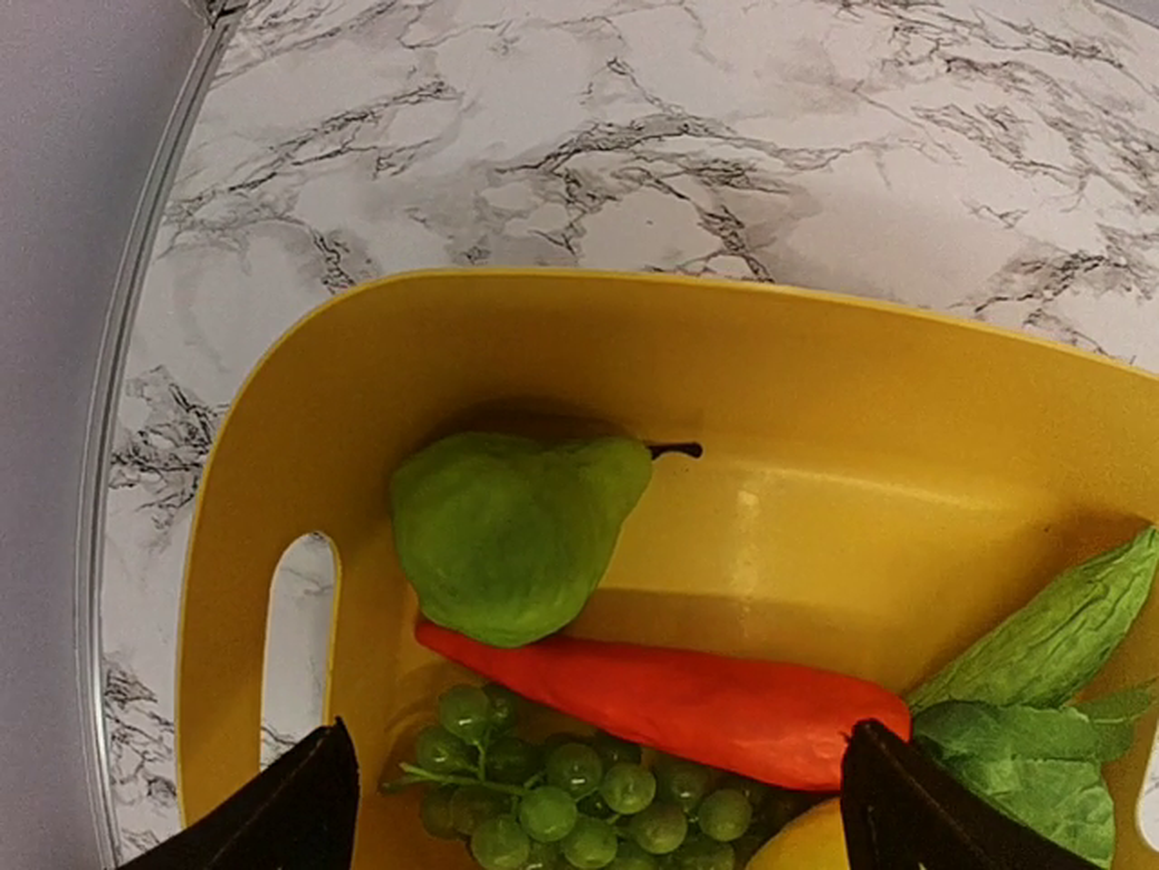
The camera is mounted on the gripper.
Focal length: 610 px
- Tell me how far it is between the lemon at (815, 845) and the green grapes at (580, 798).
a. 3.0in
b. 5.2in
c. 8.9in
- a. 3.0in
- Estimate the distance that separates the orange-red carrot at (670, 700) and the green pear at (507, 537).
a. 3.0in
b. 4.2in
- a. 3.0in
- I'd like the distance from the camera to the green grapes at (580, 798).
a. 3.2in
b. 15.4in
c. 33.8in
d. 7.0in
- d. 7.0in
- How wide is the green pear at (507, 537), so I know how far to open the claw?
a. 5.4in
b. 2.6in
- b. 2.6in
